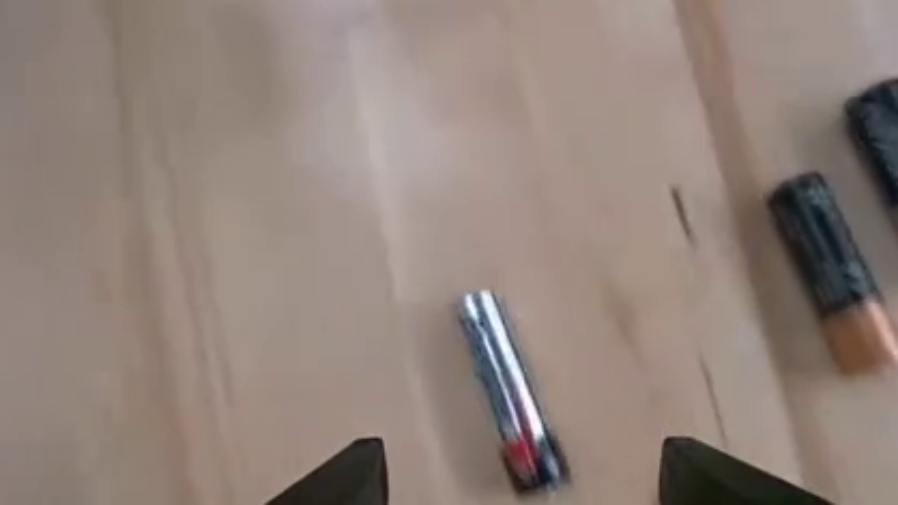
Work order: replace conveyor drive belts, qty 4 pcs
Query: How far in the gripper's pointing direction does the silvery battery at pixel (514, 390) lie beyond the fingertips?
Result: 0.05 meters
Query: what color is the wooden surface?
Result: Light brown
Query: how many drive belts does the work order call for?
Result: It calls for 4 drive belts.
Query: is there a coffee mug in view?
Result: No, there's no mug.
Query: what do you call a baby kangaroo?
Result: A joey
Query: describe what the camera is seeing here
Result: A slightly blurry view of a light wooden surface with a few cylindrical batteries on it and dark gripper tips at the bottom edge.
